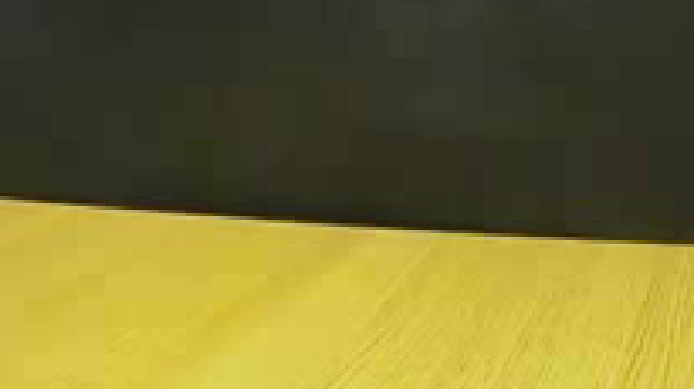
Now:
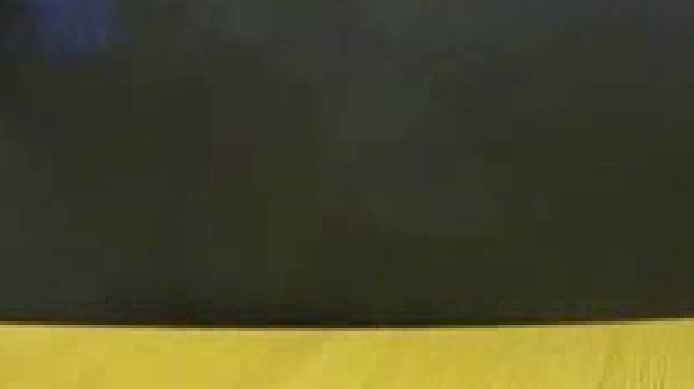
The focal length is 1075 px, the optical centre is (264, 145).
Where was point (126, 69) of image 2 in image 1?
out of view
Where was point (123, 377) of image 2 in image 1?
[157, 264]
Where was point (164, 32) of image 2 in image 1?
out of view
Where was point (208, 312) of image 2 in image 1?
[247, 205]
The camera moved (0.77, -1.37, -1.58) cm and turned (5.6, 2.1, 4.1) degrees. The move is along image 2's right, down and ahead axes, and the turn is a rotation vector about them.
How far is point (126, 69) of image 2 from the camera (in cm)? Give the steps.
Same point in image 1: out of view, so can't triangulate
Depth by eye ≈ 75.7 cm
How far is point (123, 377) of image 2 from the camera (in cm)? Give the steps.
Same point in image 1: (157, 264)
Lens distortion: too large to triangulate
Depth by eye ≈ 68.7 cm
